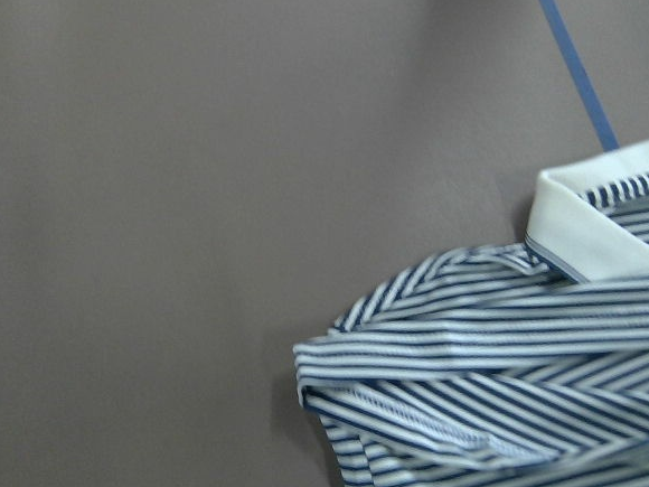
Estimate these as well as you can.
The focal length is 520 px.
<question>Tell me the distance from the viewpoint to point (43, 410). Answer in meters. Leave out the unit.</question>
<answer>0.239</answer>
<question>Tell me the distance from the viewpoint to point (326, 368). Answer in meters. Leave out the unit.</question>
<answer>0.241</answer>
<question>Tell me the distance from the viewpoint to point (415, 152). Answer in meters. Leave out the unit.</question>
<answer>0.296</answer>
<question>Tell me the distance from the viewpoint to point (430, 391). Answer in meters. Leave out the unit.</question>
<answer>0.241</answer>
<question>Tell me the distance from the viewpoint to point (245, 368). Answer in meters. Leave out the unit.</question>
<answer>0.250</answer>
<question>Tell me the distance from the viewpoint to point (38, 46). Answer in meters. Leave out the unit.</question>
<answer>0.315</answer>
